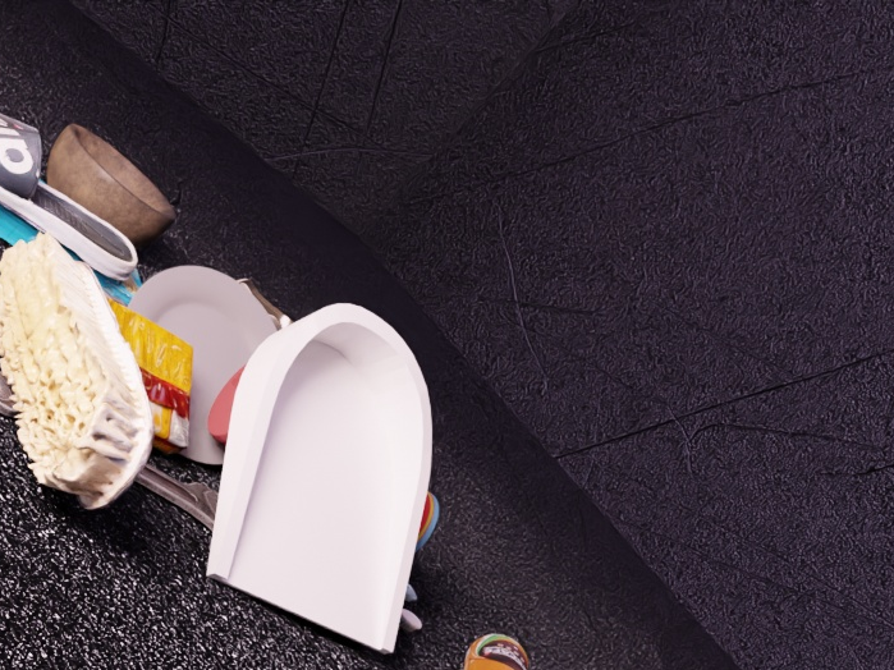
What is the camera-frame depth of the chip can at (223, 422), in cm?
103.7
